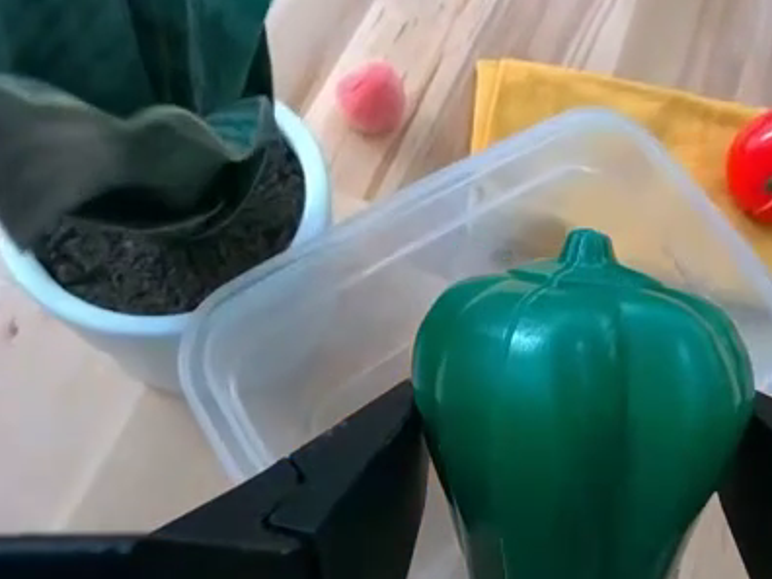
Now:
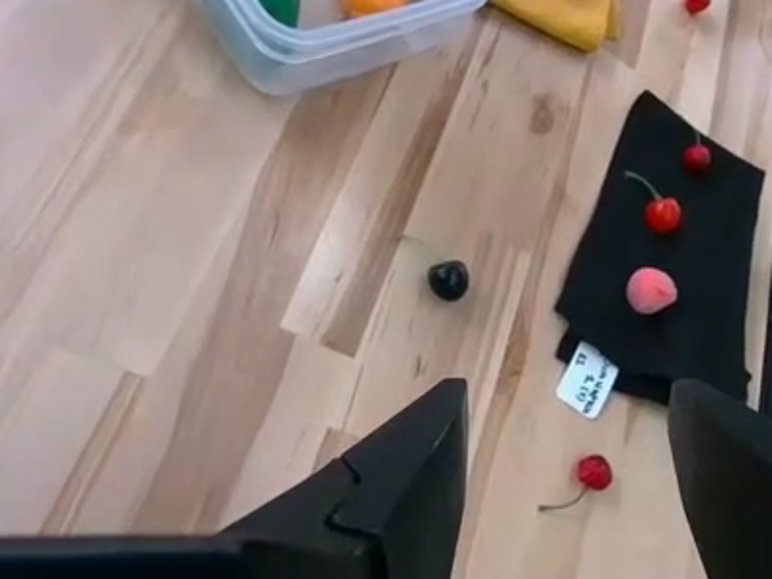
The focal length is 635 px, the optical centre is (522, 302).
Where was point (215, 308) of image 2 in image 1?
out of view
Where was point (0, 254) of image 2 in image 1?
out of view
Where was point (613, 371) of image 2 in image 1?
out of view
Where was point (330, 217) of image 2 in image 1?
out of view
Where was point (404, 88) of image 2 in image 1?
hidden
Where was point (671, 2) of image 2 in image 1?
out of view
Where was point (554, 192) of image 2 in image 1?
out of view
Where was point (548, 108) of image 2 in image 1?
out of view
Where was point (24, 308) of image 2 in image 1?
out of view
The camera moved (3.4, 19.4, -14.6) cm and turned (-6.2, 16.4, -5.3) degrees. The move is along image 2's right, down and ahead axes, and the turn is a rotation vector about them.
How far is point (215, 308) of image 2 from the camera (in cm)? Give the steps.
Match in image 1: out of view, so can't triangulate
Depth: about 33.1 cm
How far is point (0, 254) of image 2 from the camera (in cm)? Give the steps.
Match in image 1: out of view, so can't triangulate
Depth: about 29.1 cm
